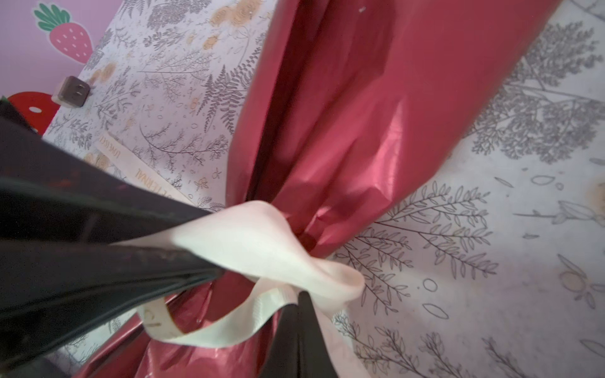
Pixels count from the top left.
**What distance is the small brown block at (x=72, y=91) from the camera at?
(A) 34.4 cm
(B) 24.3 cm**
A

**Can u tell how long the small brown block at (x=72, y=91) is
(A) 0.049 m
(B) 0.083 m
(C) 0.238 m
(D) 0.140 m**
A

